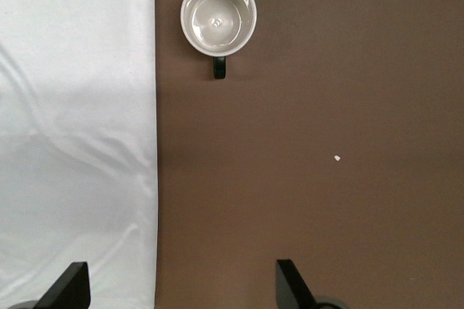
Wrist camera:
(1) Operator check: the cloth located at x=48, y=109 left or right of TCP?
Solution: left
(2) how far is the cloth in front of gripper along the direction its pointing
Answer in centimeters.
Solution: 36.3 cm
(3) What's the camera's distance to the cup? Answer in centimeters.
Solution: 46.2 cm
(4) Say the move that gets the fingers lined up with the cup. Answer in centimeters.
Solution: right by 3.7 cm, up by 23.2 cm
